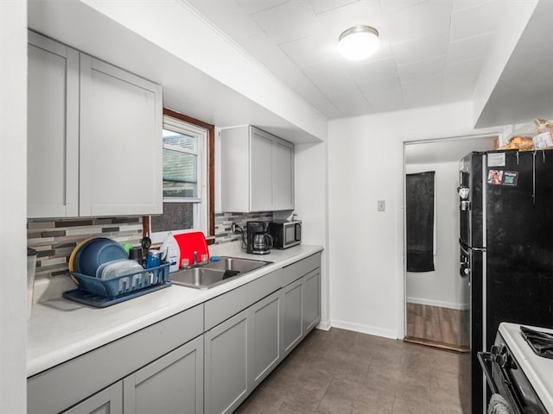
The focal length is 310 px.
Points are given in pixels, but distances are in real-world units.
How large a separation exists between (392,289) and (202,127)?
2359 millimetres

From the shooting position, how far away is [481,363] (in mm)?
1235

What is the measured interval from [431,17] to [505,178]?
971mm

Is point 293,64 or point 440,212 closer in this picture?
point 293,64

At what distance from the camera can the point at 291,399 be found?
209cm

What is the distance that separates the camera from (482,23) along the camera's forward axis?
5.15ft

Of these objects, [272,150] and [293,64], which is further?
[272,150]

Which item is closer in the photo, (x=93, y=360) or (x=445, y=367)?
(x=93, y=360)

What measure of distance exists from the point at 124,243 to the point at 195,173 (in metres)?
0.92

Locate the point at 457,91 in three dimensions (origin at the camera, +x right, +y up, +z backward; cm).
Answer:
(147, 94, -250)

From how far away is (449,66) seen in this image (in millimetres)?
2064

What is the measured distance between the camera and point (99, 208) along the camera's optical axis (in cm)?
140

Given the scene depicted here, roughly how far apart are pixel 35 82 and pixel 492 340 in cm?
256

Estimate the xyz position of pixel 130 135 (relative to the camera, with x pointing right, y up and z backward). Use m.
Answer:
(-0.72, 0.35, -1.52)

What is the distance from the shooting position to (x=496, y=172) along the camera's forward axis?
5.78 feet

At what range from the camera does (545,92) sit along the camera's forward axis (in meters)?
1.88

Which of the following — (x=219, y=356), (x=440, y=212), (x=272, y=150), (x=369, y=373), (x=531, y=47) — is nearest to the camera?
(x=531, y=47)

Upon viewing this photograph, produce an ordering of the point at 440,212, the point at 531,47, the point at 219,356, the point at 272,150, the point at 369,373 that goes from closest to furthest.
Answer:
the point at 531,47 < the point at 219,356 < the point at 369,373 < the point at 272,150 < the point at 440,212

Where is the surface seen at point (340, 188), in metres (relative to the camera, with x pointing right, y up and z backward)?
(0.69, 0.20, -3.29)

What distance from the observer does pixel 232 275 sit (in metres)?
2.23

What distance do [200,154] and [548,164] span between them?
232 centimetres

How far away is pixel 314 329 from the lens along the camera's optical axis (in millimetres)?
3244

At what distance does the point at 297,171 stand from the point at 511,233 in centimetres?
206
